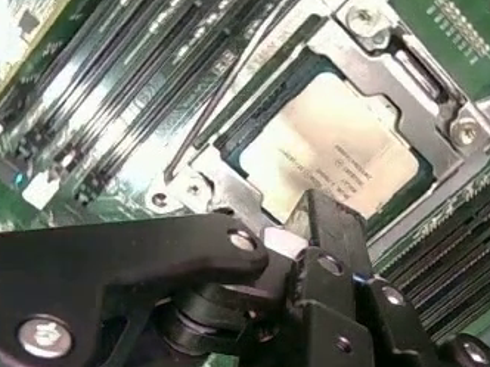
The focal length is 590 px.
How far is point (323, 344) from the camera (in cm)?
9.2
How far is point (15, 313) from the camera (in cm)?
7.2
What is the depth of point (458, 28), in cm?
16.6
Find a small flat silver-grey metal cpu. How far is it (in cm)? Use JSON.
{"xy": [329, 143], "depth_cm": 17.4}
